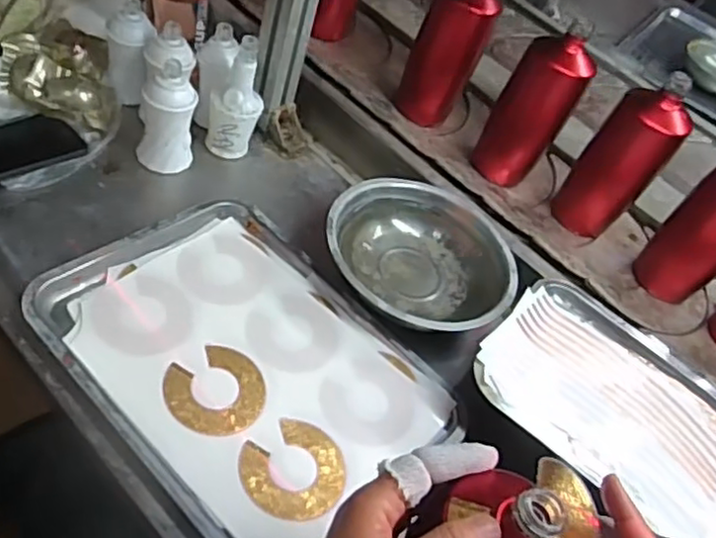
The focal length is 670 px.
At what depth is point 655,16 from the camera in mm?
1436

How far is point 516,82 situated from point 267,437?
0.506 metres

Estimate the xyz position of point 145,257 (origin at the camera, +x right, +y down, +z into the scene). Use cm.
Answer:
(-20.4, -1.1, 63.2)

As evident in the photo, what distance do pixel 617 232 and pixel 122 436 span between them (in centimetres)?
64.8

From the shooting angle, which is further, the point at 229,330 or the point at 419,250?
the point at 419,250

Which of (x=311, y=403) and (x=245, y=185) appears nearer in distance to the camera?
(x=311, y=403)

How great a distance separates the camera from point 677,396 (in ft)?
2.185

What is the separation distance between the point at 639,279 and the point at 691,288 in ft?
0.192

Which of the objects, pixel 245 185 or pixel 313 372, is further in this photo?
pixel 245 185

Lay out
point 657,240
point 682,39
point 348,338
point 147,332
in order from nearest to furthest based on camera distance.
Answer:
point 147,332 < point 348,338 < point 657,240 < point 682,39

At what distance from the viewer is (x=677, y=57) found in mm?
1321

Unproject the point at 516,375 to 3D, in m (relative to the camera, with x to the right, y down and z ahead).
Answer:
(0.141, 0.095, 0.605)

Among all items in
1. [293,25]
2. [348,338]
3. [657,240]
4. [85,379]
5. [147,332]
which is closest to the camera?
[85,379]

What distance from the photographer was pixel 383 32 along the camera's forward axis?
1.007 meters

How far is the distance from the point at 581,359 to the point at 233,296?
0.345 m

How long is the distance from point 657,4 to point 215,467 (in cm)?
142.2

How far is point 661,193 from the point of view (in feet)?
3.103

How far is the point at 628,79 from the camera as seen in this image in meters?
1.119

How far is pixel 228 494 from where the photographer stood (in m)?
0.509

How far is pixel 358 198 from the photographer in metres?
0.712

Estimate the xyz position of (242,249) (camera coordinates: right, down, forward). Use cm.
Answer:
(-11.8, -2.0, 67.5)

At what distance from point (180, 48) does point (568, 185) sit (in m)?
0.488

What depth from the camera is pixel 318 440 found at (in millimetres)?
561
